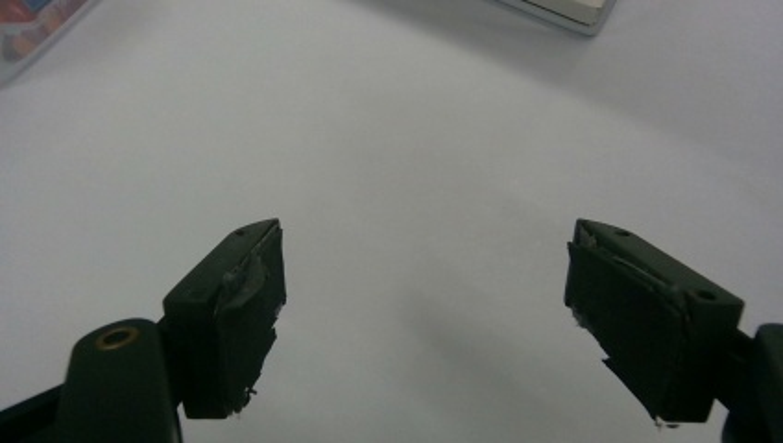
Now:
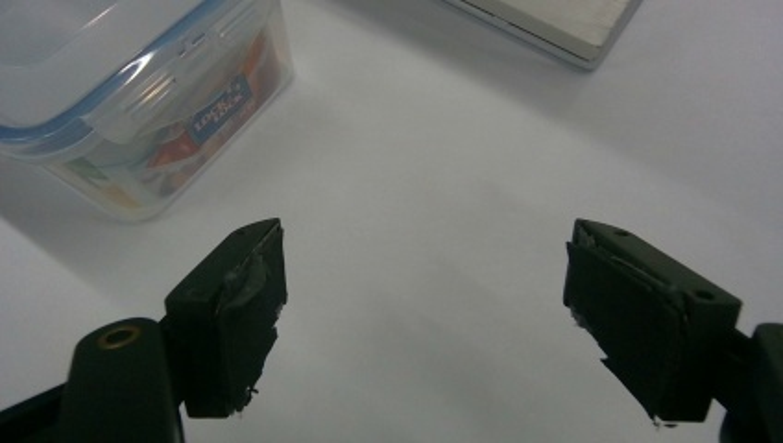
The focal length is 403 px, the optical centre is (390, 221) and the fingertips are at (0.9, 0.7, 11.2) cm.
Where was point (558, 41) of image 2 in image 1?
[555, 7]
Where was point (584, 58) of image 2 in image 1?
[583, 22]
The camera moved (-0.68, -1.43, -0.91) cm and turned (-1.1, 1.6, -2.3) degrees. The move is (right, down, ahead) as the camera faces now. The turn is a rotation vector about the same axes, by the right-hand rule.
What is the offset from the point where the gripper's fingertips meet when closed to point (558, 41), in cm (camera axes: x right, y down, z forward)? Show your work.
Same point in image 1: (555, 7)
Lens distortion: small
With the camera's turn undone = (555, 7) rotated by (1.1, -1.6, 2.3) degrees = (552, 6)
Disparity in y = 6 - 41 = -35 px
Pixels from centre = 6 - 221 = -215 px
Depth = (focal length × move down - pixels from centre × move ahead) / disparity = (403 × (-1.43) - (-215) × (-0.91)) / (-35) = (-576.29 - 195.65) / (-35) = -771.94 / (-35) = 22.1 cm
Right of the camera = (x - centre x) × depth / focal length = (558 - 390) × 22.1 / 403 = 9.2 cm
Down from the camera = (y - centre y) × depth / focal length = (41 - 221) × 22.1 / 403 = -9.9 cm
From the fingertips = (right, down, depth) - fingertips = (9.2, -9.9, 22.1) - (0.9, 0.7, 11.2) = (8.3, -10.6, 10.9) cm
Is that point where the fingertips would close? no
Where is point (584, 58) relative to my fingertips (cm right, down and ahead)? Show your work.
Same point in image 1: (583, 22)
Lens distortion: small
With the camera's turn undone = (583, 22) rotated by (1.1, -1.6, 2.3) degrees = (579, 23)
Disparity in y = 23 - 58 = -35 px
Pixels from centre = 23 - 221 = -198 px
Depth = (focal length × move down - pixels from centre × move ahead) / disparity = (403 × (-1.43) - (-198) × (-0.91)) / (-35) = (-576.29 - 180.18) / (-35) = -756.47 / (-35) = 21.6 cm
Right of the camera = (x - centre x) × depth / focal length = (584 - 390) × 21.6 / 403 = 10.4 cm
Down from the camera = (y - centre y) × depth / focal length = (58 - 221) × 21.6 / 403 = -8.7 cm
From the fingertips = (right, down, depth) - fingertips = (10.4, -8.7, 21.6) - (0.9, 0.7, 11.2) = (9.5, -9.4, 10.4) cm
Is that point where the fingertips would close? no
